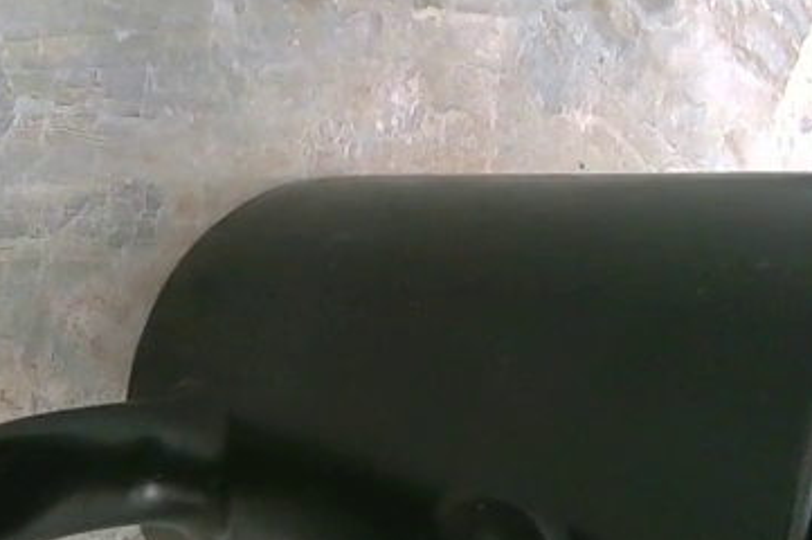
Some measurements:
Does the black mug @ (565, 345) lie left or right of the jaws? Right for the black mug @ (565, 345).
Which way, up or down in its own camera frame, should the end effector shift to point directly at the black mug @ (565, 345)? Up, as the camera sees it.
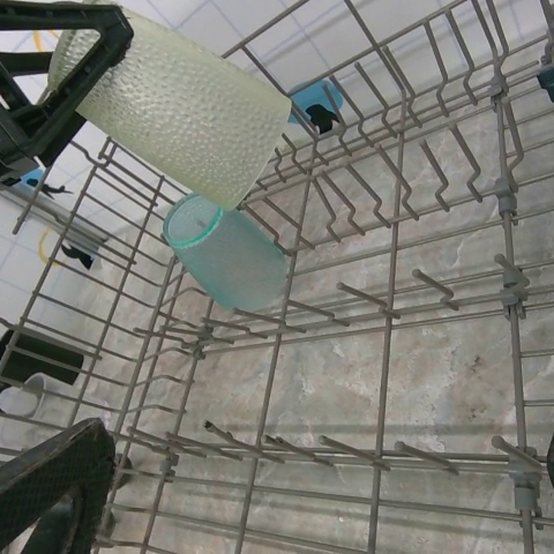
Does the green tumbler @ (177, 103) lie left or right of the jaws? Left for the green tumbler @ (177, 103).
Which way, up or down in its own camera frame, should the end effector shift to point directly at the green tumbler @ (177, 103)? Up, as the camera sees it.
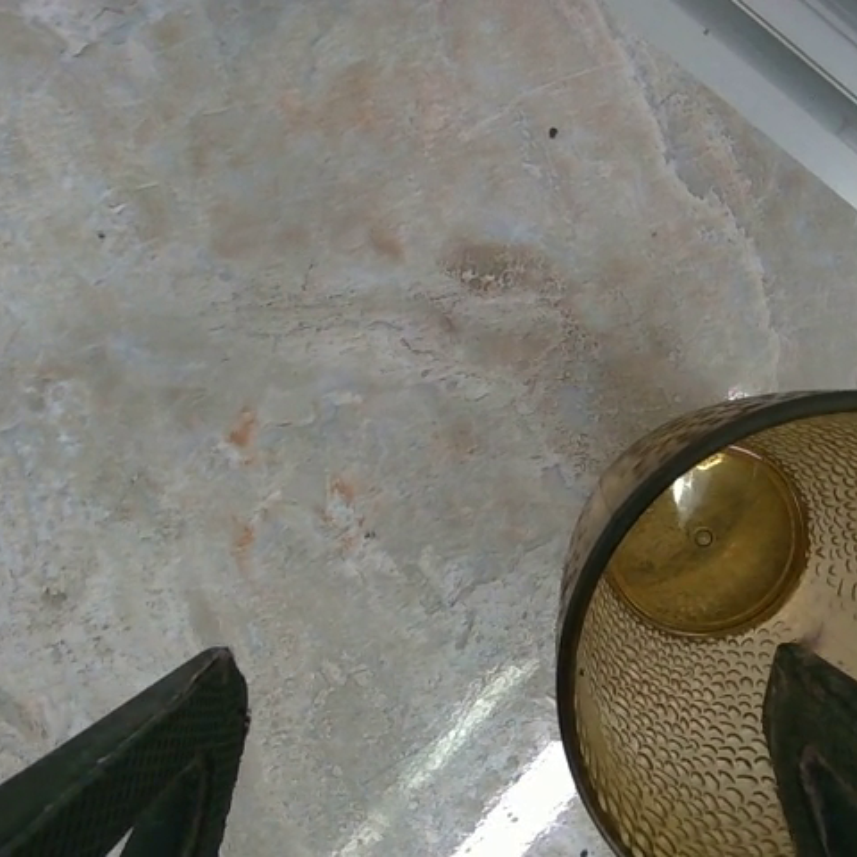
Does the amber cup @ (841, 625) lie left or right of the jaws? Right for the amber cup @ (841, 625).
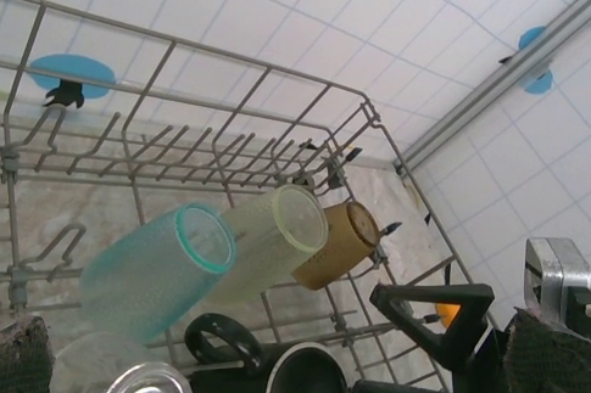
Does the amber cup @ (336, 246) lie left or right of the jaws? Right for the amber cup @ (336, 246).
